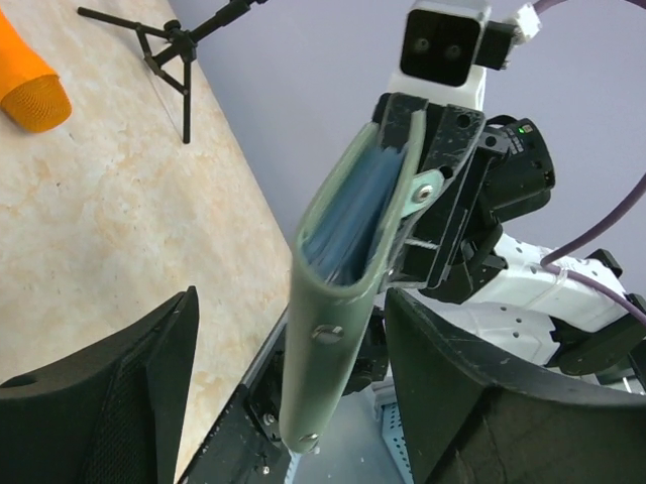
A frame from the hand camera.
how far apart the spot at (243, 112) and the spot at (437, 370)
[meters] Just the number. 0.748
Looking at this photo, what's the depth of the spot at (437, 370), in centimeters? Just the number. 9.6
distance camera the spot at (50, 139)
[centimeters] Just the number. 35.5
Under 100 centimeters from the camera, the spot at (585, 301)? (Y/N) Y
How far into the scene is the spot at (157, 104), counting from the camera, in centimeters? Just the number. 54.5
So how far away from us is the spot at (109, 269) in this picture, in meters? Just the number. 0.367
